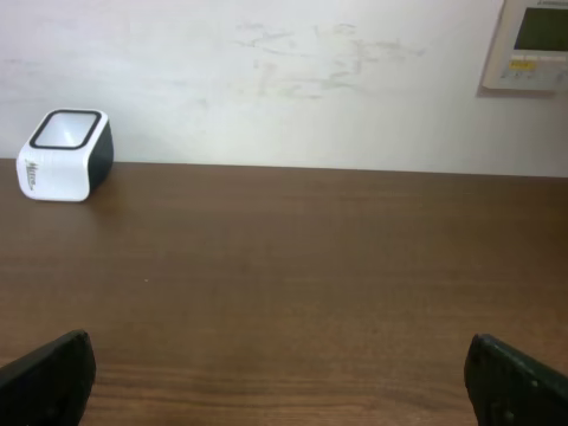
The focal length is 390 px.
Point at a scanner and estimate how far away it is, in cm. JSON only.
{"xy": [65, 154], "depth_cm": 47.8}
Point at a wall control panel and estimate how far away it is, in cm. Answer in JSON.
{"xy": [560, 44], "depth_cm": 55.4}
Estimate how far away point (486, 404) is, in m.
0.085
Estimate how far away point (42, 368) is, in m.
0.075
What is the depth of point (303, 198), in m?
0.545
